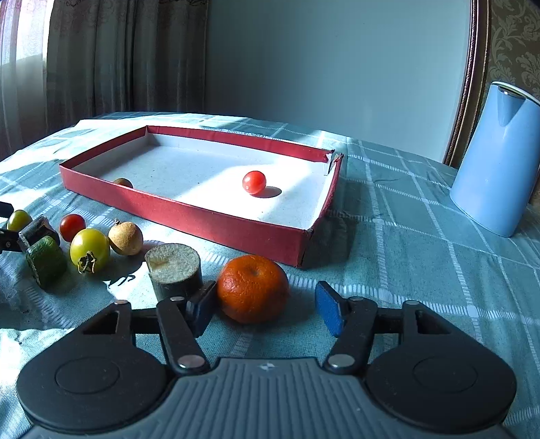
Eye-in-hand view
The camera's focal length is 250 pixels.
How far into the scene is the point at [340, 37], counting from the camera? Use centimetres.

It's roughly 82.6cm from the lens.

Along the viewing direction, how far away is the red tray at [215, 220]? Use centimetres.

19.0cm, roughly.

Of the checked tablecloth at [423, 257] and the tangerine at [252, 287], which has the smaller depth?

That would be the tangerine.

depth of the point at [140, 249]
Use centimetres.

Estimated at 18.1cm.

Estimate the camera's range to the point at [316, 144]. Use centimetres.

About 47.9cm from the camera.

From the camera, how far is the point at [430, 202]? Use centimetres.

Looks like 32.6cm.

